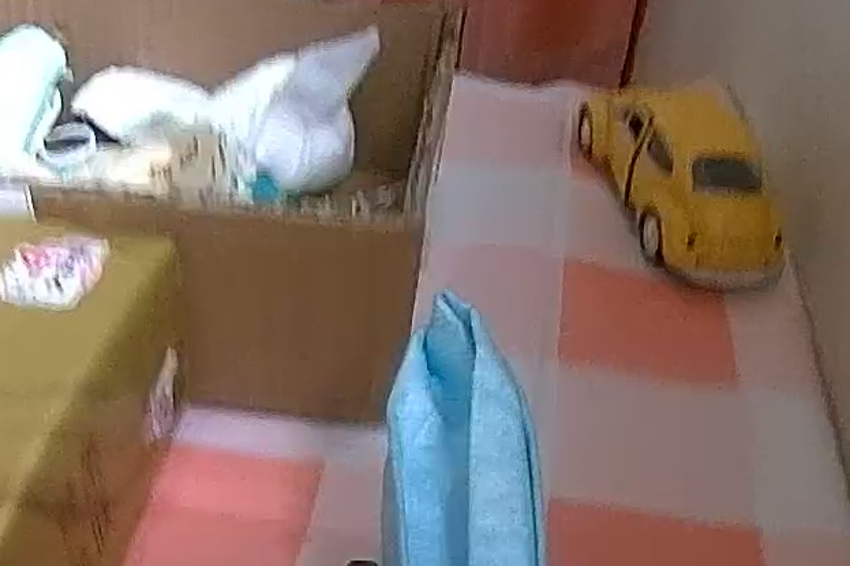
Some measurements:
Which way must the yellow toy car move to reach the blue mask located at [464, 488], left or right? left
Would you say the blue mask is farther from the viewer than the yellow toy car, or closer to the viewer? closer
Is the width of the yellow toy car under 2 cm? no
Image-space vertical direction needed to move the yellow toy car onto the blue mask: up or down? down
